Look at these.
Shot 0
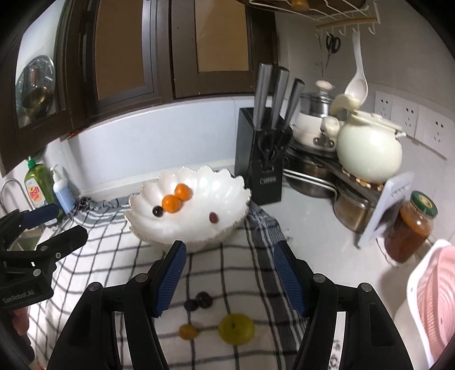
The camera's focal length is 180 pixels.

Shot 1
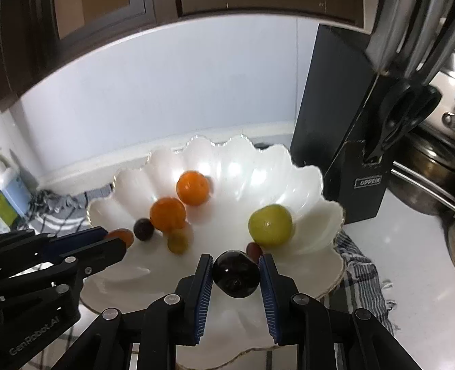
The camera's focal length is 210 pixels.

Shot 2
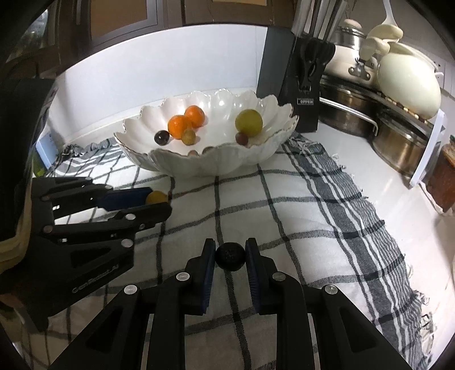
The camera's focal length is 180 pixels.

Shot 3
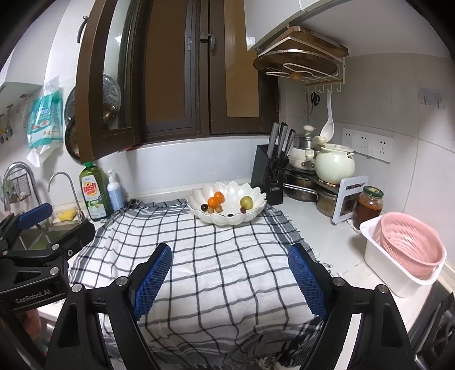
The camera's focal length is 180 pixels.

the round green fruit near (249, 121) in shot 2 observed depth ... 10.5 inches.
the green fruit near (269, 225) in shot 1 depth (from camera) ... 8.0 inches.
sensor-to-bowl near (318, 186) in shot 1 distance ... 8.5 inches.
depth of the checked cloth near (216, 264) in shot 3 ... 16.1 inches.
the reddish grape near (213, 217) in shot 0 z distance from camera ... 15.1 inches.
